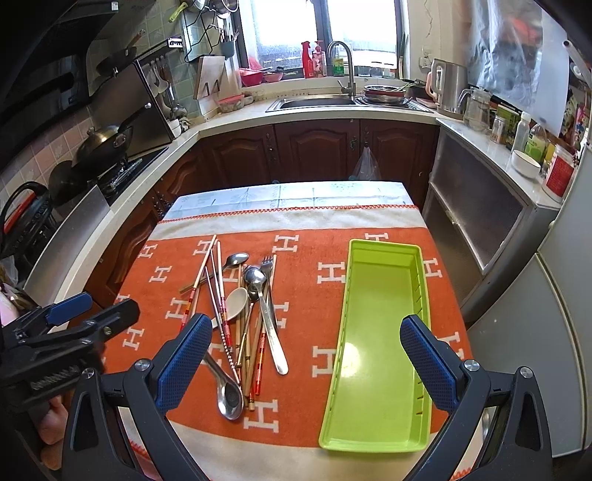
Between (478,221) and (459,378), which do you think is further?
(478,221)

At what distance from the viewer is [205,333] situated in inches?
4.07

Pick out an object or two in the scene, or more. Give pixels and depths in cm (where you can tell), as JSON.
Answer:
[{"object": "empty lime-green tray", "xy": [385, 333], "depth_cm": 29.4}, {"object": "small table", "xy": [296, 192], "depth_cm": 55.9}, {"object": "grey cabinet", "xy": [481, 222], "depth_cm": 59.9}, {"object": "wok", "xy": [104, 141]}, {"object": "sink", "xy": [315, 102], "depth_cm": 100.1}]

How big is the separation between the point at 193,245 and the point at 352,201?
14.66 inches

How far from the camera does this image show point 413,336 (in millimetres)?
96

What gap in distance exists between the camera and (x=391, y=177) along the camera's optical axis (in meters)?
1.014

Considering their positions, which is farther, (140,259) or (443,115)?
(443,115)

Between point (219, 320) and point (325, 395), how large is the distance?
0.617 feet

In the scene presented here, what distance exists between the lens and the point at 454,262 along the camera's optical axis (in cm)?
81.5

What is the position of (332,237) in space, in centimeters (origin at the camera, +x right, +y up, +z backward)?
(5.1, 3.1, -43.4)

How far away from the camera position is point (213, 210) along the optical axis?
546 mm

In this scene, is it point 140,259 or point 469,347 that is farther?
point 140,259

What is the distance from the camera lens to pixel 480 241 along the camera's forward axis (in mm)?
610

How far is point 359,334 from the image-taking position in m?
0.300

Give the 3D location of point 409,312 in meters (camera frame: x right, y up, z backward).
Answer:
(0.156, -0.088, -0.310)

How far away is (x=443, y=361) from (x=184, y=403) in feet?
1.076

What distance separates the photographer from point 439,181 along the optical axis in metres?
0.868

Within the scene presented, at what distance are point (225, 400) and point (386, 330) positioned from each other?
0.799 feet
